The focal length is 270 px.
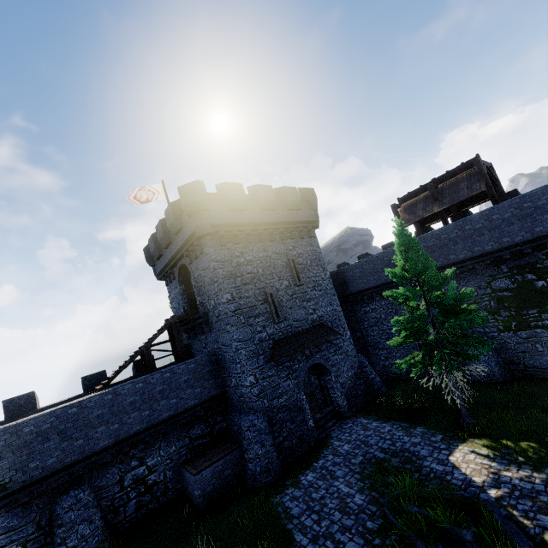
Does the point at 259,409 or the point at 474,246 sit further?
the point at 474,246

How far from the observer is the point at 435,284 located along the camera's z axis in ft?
43.6

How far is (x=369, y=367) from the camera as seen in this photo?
21266 mm

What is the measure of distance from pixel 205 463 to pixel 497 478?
1290 centimetres

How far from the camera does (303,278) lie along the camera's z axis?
20.4 m

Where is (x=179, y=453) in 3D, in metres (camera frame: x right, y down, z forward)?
(-5.42, 10.28, 15.70)

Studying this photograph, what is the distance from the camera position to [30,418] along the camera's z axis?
1235 centimetres

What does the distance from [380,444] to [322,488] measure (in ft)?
12.9

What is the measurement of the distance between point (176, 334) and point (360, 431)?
12.7 metres

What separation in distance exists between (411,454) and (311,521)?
546 cm

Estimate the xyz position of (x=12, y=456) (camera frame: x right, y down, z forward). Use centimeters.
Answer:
(-1117, 781, 1170)

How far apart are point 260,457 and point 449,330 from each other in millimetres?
11169

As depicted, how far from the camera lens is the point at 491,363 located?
57.8 feet

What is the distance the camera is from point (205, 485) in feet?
45.5

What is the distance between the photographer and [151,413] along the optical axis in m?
15.0

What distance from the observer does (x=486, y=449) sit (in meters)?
11.3

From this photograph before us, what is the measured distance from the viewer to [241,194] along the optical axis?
18.0m

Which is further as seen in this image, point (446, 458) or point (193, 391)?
point (193, 391)

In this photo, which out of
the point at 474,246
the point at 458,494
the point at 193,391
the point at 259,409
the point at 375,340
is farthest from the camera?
the point at 375,340

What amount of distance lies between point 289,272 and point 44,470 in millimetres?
16228

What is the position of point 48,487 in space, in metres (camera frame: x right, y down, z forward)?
(-10.20, 9.65, 12.38)

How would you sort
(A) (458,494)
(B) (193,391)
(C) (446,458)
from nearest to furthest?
(A) (458,494) → (C) (446,458) → (B) (193,391)

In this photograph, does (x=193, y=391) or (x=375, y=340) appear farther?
(x=375, y=340)
